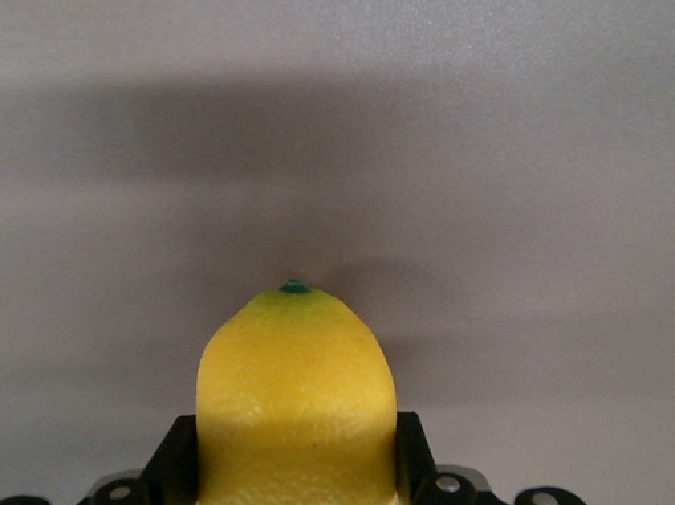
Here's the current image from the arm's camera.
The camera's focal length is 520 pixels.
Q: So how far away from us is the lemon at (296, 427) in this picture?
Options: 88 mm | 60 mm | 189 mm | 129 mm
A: 129 mm
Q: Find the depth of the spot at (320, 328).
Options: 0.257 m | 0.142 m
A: 0.142 m
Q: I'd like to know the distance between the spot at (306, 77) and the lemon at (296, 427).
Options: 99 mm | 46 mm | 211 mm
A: 99 mm
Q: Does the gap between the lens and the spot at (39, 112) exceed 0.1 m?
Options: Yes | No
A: Yes
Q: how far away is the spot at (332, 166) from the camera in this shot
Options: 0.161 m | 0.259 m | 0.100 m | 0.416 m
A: 0.161 m
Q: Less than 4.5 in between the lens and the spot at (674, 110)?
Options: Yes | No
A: No
